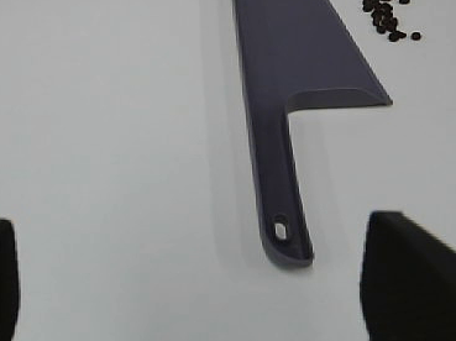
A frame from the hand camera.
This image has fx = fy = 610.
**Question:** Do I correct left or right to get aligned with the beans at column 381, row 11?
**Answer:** Right.

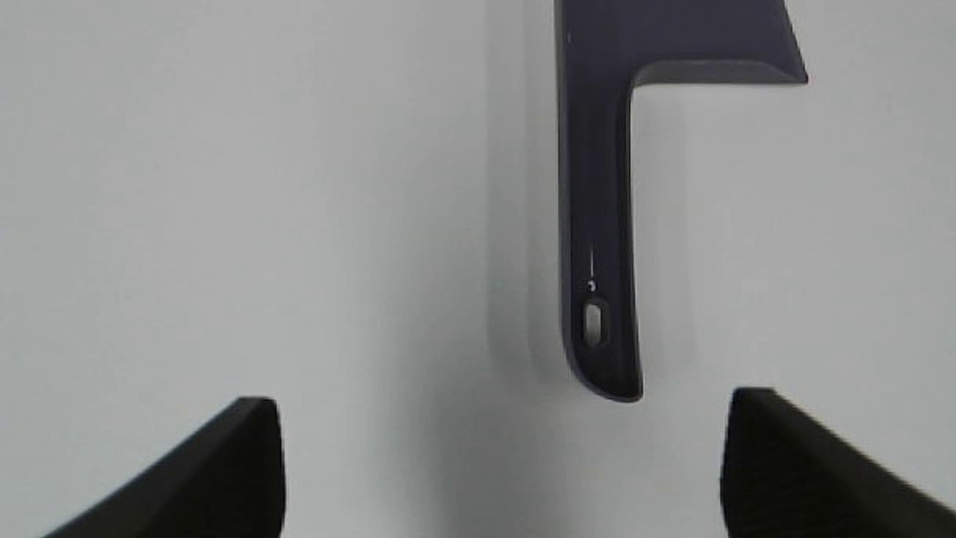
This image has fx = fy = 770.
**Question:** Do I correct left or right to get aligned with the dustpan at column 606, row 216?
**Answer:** Right.

